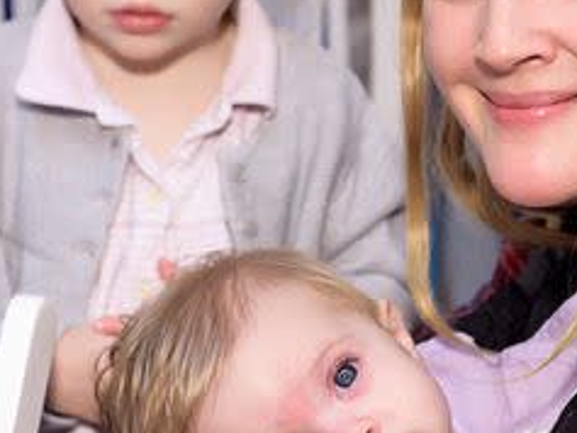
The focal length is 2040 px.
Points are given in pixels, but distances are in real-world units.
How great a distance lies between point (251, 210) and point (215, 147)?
70 millimetres

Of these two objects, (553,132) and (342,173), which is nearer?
(553,132)

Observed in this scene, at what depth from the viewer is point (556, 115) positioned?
1393 mm

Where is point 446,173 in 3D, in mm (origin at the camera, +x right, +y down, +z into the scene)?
(138, -37, 1776)

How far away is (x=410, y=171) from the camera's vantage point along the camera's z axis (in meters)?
1.67

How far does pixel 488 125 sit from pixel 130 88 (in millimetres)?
579

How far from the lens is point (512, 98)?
55.4 inches

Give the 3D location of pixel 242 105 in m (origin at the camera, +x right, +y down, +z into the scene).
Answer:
(-0.04, -0.11, 1.94)

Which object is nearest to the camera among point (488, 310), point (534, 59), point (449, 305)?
point (534, 59)

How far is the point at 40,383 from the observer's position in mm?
1411

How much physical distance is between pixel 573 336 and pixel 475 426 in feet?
0.60

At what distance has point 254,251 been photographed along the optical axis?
5.44 feet

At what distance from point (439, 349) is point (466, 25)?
36 cm

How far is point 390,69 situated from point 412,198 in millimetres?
632

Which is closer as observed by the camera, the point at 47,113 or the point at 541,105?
the point at 541,105

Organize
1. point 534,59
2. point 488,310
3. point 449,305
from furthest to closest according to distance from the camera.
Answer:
point 449,305, point 488,310, point 534,59

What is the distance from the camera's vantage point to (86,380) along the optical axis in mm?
1743

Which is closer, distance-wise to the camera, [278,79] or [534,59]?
[534,59]

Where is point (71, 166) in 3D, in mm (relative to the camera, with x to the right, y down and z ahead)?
(-200, -46, 1907)

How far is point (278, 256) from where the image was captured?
5.40 ft

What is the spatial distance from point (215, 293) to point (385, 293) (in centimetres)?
33

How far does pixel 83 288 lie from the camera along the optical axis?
1897mm

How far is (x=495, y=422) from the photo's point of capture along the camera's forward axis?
1597mm
